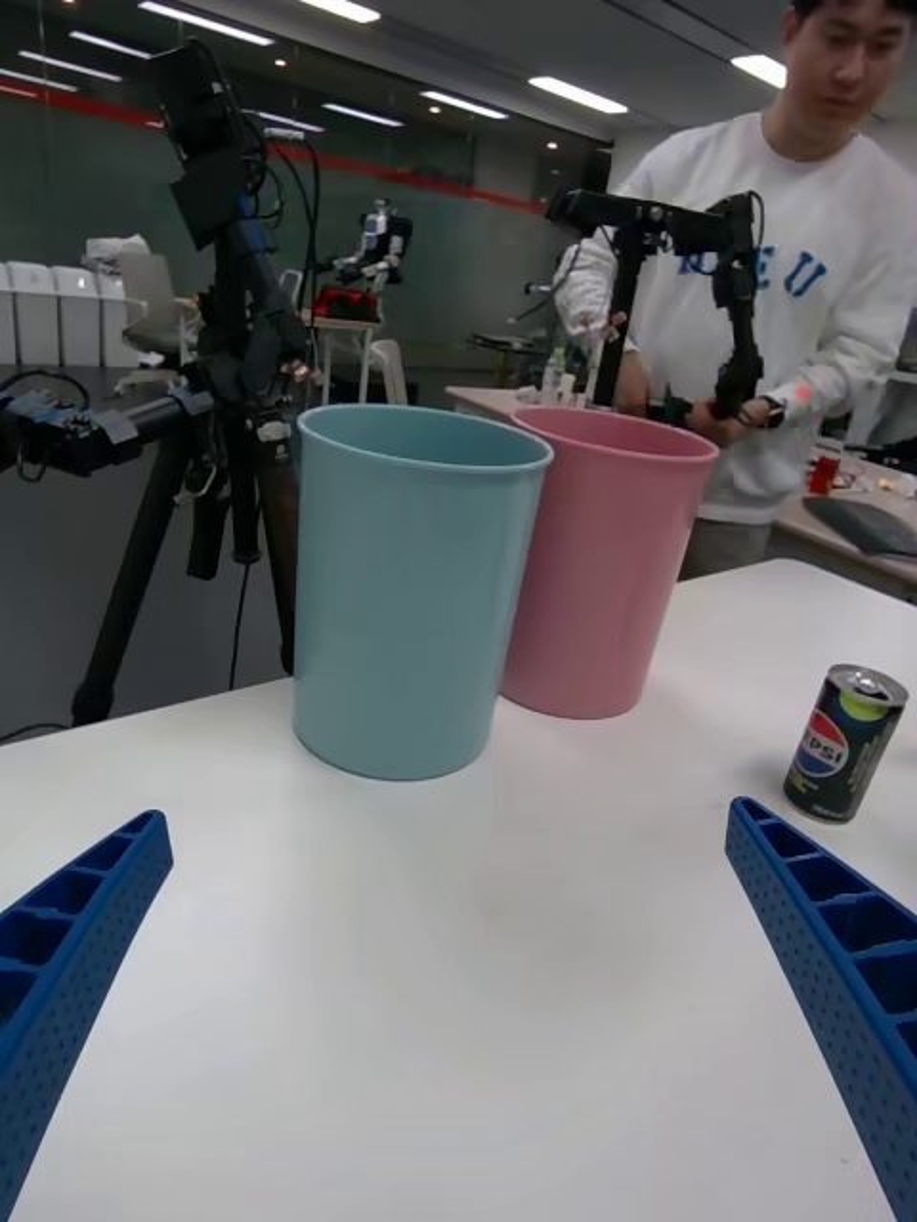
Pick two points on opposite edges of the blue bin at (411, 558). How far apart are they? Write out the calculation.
True span ~ 13.0 cm
Edge pixels: (298, 591), (516, 594)
Span in pixels = sqrt((516 - 298)**2 + (594 - 591)**2) = 218 px
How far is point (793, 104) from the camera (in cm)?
98.9
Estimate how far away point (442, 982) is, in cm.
35.1
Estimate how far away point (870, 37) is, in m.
0.91
